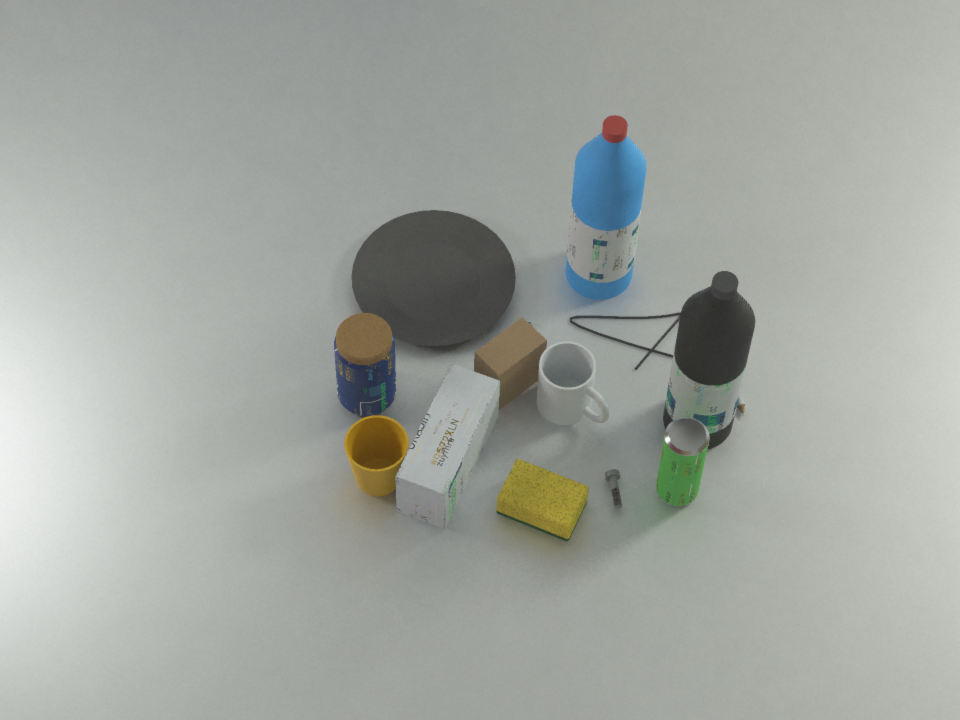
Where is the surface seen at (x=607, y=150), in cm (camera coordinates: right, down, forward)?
(15.3, -25.2, 265.4)

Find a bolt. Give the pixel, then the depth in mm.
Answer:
[613,481], 2719 mm

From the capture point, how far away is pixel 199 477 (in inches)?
107.41

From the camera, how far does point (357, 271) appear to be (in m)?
2.88

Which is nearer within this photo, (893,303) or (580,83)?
(893,303)

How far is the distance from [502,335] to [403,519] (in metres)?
0.26

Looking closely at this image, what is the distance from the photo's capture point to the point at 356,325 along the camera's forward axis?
8.825ft

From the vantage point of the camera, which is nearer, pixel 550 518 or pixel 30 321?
pixel 550 518

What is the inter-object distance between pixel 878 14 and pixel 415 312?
0.83 meters

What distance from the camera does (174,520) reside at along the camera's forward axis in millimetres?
2696

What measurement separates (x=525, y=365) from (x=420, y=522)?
236mm

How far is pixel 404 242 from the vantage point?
9.551ft

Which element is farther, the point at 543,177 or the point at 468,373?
the point at 543,177

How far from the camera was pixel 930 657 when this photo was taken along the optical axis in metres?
2.62

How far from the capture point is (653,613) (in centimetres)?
264.1

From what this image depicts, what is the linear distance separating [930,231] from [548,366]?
57.3 centimetres

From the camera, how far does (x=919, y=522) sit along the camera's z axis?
271.2 cm

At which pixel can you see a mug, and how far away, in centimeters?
[568,385], 280.3 centimeters

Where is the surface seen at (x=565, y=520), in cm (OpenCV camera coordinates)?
(10.3, 19.3, 266.2)
